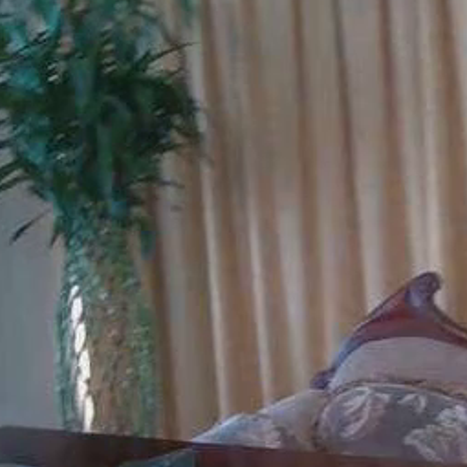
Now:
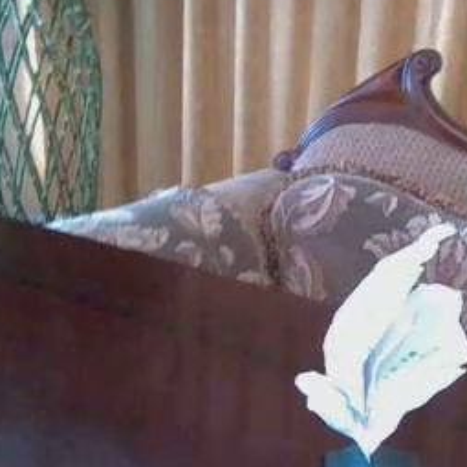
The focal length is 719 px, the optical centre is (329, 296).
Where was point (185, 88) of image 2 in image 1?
[220, 331]
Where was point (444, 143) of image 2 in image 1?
[455, 345]
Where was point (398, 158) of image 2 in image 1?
[419, 363]
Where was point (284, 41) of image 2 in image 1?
[301, 279]
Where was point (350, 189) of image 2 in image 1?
[384, 395]
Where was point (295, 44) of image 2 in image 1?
[311, 281]
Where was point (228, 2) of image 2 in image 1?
[249, 255]
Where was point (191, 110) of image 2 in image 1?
[227, 349]
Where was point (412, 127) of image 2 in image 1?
[426, 336]
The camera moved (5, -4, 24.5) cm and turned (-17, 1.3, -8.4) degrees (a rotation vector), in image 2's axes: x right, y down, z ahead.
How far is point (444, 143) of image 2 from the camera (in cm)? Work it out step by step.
In image 1: (455, 345)
Lens distortion: small
Without the rotation = (455, 345) rotated by (17, -1.3, 8.4) degrees = (448, 147)
Shift in x = 448 - 444 = 4 px, too small to triangulate
Depth ≈ 151.6 cm
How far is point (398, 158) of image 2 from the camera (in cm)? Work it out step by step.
In image 1: (419, 363)
Lens distortion: small
Without the rotation = (419, 363) rotated by (17, -1.3, 8.4) degrees = (409, 160)
Shift in x = 409 - 398 = 11 px
Pixels from centre = 409 - 329 = 80 px
Depth = (focal length * move right - pixels from centre * move ahead) / shift = (719 * 5 - 80 * 24.5) / 11 = (3595 - 1960) / 11 = 1635 / 11 = 148.6 cm
